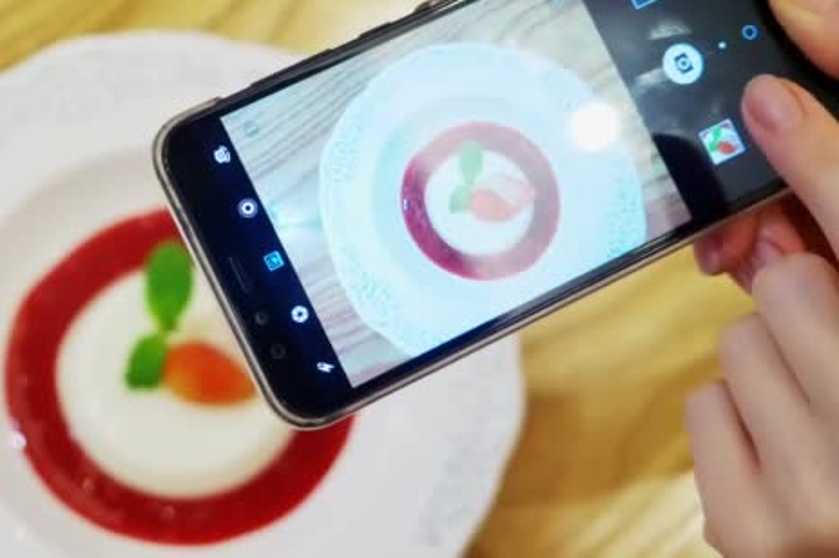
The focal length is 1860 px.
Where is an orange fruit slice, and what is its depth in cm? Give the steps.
Location: (205, 375)
Endpoints: (165, 361), (252, 394)
Span in pixels = sqrt((252 - 165)^2 + (394 - 361)^2) = 93 px
Physical span ≈ 3.3 cm
Depth = focal length * physical span / span in pixels = 1860 * 3.3 / 93 = 66.0 cm
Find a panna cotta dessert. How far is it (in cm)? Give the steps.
Location: (151, 395)
Endpoints: (49, 272), (252, 529)
Span in pixels = sqrt((252 - 49)^2 + (529 - 272)^2) = 328 px
Physical span ≈ 11.6 cm
Depth = focal length * physical span / span in pixels = 1860 * 11.6 / 328 = 65.8 cm
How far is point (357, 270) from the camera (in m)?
0.575
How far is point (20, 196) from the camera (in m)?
0.645
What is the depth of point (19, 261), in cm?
65.8
